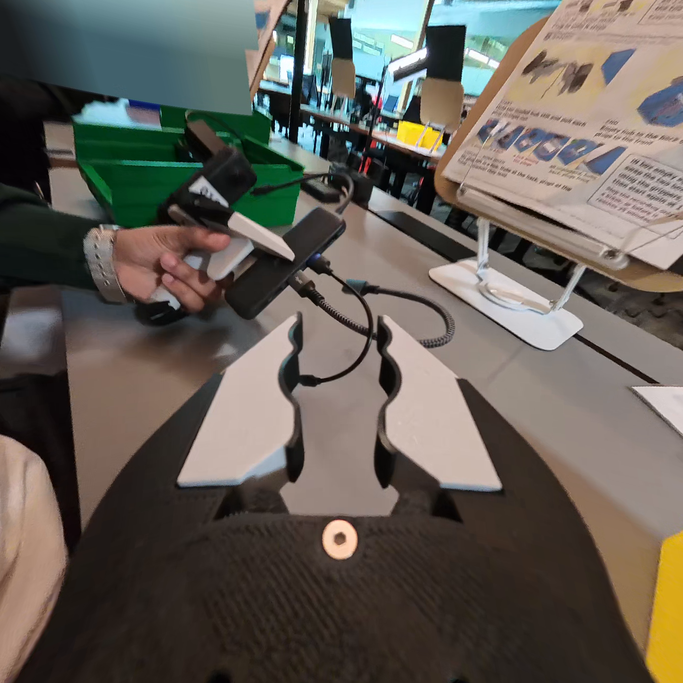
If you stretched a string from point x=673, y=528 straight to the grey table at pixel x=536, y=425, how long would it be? roughly 0.115 metres
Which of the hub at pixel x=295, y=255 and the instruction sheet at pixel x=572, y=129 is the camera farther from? the instruction sheet
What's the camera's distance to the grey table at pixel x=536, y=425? roughly 0.291 metres
